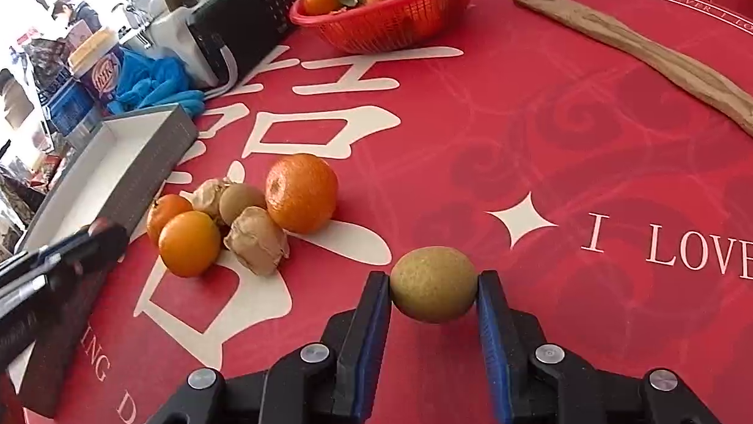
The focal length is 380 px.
Question: What's the distance from my viewpoint to the brown-green round fruit at [434, 281]? Reply in plain English.
Answer: The camera sees the brown-green round fruit at [434, 281] at a depth of 107 mm.

Question: What's the minimum gripper opening that fits around the brown-green round fruit at [434, 281]? Reply in plain English.
Answer: The physical width of the brown-green round fruit at [434, 281] comes out to 26 mm.

